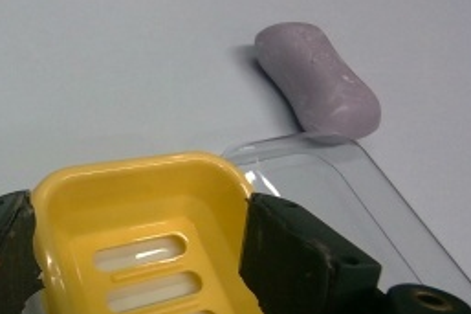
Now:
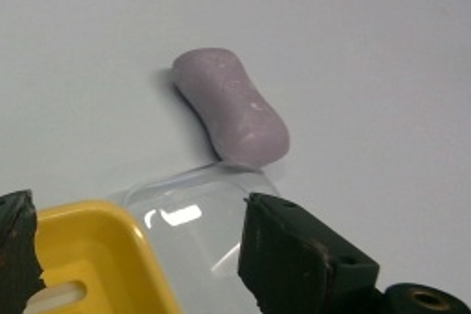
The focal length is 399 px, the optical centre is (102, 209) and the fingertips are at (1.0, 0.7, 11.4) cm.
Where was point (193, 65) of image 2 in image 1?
[279, 37]
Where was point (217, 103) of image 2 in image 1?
[306, 75]
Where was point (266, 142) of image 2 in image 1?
[359, 114]
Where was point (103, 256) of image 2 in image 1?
[202, 212]
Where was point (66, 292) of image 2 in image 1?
[164, 246]
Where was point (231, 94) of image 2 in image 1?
[321, 66]
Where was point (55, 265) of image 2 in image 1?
[149, 219]
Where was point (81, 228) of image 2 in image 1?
[178, 182]
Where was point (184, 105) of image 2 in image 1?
[265, 80]
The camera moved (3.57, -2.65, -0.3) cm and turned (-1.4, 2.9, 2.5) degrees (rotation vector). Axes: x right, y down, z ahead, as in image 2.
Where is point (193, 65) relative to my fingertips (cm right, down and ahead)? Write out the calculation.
Same point in image 1: (279, 37)
Lens distortion: small
With the camera's turn undone = (279, 37) rotated by (1.4, -2.9, -2.5) degrees = (249, 22)
Disparity in x = 249 - 193 = 56 px
Pixels from centre = 249 - 102 = 147 px
Depth = (focal length × move right - pixels from centre × move ahead) / disparity = (399 × 3.57 - 147 × (-0.3)) / 56 = (1424.43 - (-44.1)) / 56 = 1468.53 / 56 = 26.2 cm
Right of the camera = (x - centre x) × depth / focal length = (193 - 102) × 26.2 / 399 = 6.0 cm
Down from the camera = (y - centre y) × depth / focal length = (65 - 209) × 26.2 / 399 = -9.5 cm
Offset = (right, down, depth) - fingertips = (6.0, -9.5, 26.2) - (1.0, 0.7, 11.4) = (5.0, -10.2, 14.8) cm
Would closing now pinch that exact spot? no
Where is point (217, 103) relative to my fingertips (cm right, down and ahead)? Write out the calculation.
Same point in image 1: (306, 75)
Lens distortion: small
With the camera's turn undone = (306, 75) rotated by (1.4, -2.9, -2.5) degrees = (277, 59)
Disparity in x = 277 - 217 = 60 px
Pixels from centre = 277 - 102 = 175 px
Depth = (focal length × move right - pixels from centre × move ahead) / disparity = (399 × 3.57 - 175 × (-0.3)) / 60 = (1424.43 - (-52.5)) / 60 = 1476.93 / 60 = 24.6 cm
Right of the camera = (x - centre x) × depth / focal length = (217 - 102) × 24.6 / 399 = 7.1 cm
Down from the camera = (y - centre y) × depth / focal length = (103 - 209) × 24.6 / 399 = -6.5 cm
Offset = (right, down, depth) - fingertips = (7.1, -6.5, 24.6) - (1.0, 0.7, 11.4) = (6.1, -7.2, 13.2) cm
Would closing now pinch that exact spot? no
